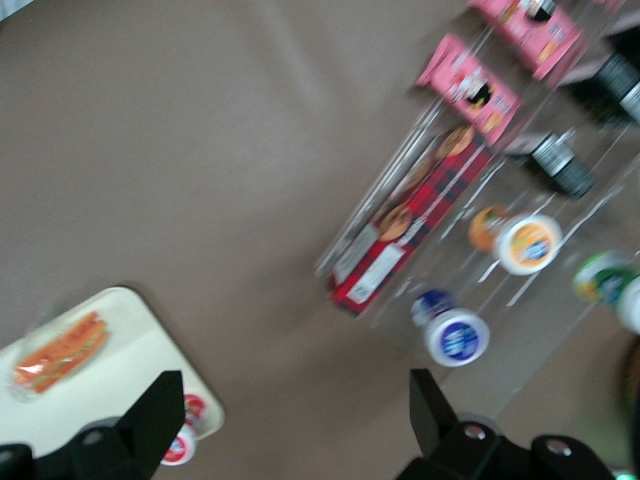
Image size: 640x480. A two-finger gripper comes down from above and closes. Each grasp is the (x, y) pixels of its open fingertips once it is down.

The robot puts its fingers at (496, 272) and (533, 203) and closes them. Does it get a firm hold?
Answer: Yes

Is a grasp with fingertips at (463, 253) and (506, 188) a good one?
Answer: No

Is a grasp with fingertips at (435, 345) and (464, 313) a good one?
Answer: No

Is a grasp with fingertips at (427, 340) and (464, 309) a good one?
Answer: No

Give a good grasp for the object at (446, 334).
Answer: [[417, 350], [481, 306]]

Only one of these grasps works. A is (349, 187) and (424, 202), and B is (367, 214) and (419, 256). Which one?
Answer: B

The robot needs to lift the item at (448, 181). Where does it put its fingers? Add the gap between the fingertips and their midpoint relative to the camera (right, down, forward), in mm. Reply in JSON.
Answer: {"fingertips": [[369, 213], [442, 227]], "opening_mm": 87, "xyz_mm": [94, -23, 441]}

